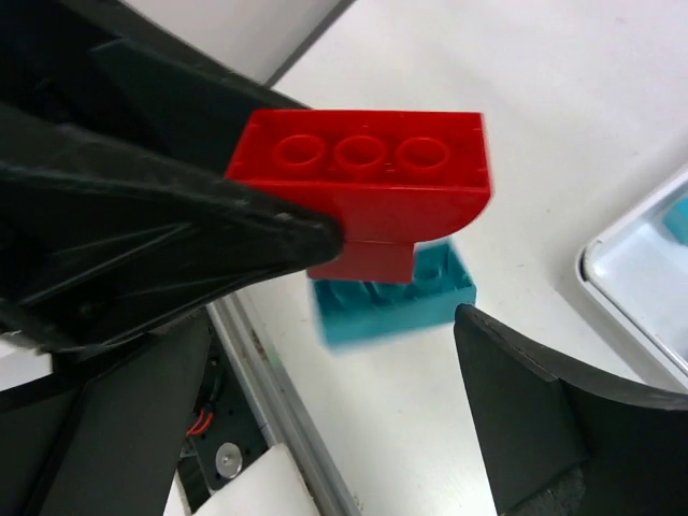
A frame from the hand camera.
(1) Operator check: the shallow white plastic tray at (634, 268) left or right of TCP?
Solution: right
(2) from the fingertips, is the glossy red lego at (402, 176) under 5 centimeters away
Solution: No.
(3) Tool tip moves 20 centimeters along its heading. Still short of the shallow white plastic tray at (634, 268) afterwards?
Solution: No.
